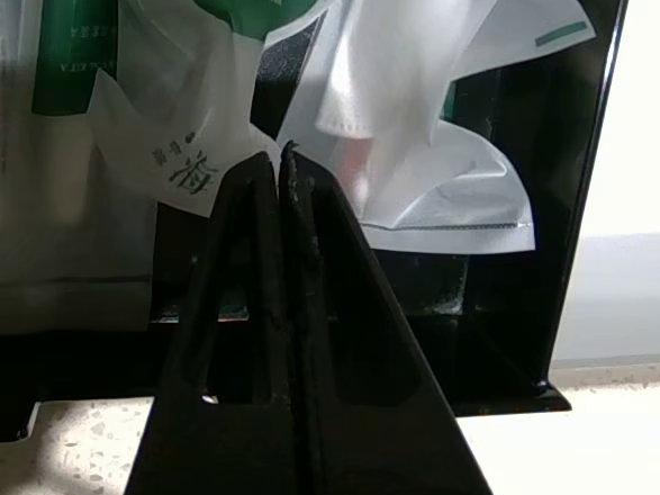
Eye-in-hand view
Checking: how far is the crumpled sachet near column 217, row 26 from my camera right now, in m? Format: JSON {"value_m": 0.147}
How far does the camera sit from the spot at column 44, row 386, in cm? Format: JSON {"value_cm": 16.4}
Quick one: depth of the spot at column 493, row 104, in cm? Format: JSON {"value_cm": 19.0}
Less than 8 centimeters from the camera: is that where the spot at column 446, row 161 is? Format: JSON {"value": false}
